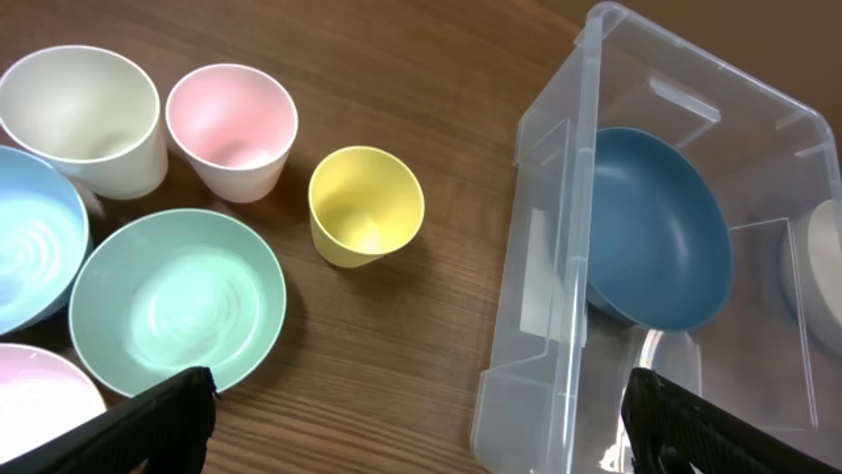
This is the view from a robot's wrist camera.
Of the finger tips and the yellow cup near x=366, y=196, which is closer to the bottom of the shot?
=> The finger tips are nearer the bottom of the shot than the yellow cup near x=366, y=196.
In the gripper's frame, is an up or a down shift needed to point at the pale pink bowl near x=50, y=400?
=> In the gripper frame, pointing straight at the pale pink bowl near x=50, y=400 requires the gripper to move down.
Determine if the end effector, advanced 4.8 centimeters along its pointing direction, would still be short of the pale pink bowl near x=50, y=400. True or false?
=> true
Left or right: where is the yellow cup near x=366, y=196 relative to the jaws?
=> The yellow cup near x=366, y=196? left.
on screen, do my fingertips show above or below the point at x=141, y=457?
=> The fingertips appear above the point at x=141, y=457 in the picture.
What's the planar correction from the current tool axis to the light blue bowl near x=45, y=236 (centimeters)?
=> It's 25.3 centimeters to the left and 5.2 centimeters down.
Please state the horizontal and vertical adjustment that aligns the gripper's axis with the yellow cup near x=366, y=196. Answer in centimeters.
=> The in-plane displacement from the gripper axis to the yellow cup near x=366, y=196 amounts to 4.4 centimeters to the left and 4.9 centimeters down.
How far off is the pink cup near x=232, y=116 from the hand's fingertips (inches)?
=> About 11.3 inches.
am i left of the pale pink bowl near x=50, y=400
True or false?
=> false
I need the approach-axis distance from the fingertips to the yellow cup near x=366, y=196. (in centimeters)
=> I'd say 25.1 centimeters.
